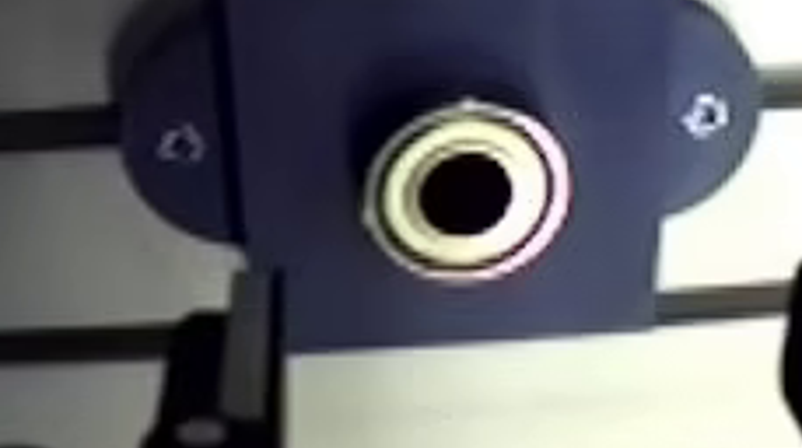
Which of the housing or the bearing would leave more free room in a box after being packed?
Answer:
the bearing
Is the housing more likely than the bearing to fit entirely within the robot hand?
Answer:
no
